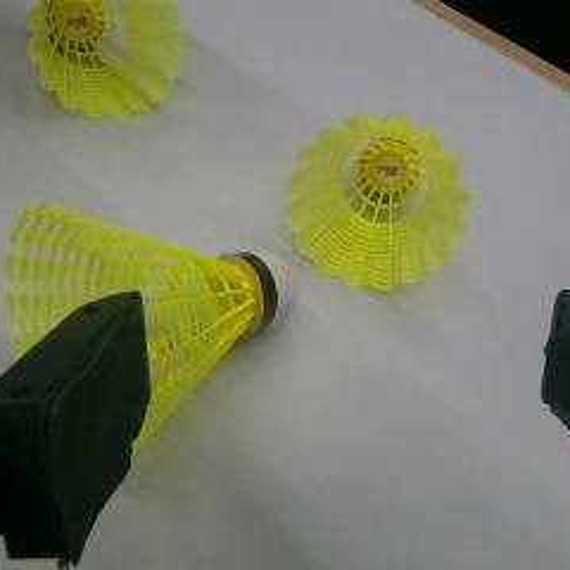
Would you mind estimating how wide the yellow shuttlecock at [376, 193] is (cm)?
Close to 6.2 cm.
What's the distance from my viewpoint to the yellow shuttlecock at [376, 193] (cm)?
The depth is 23.0 cm.
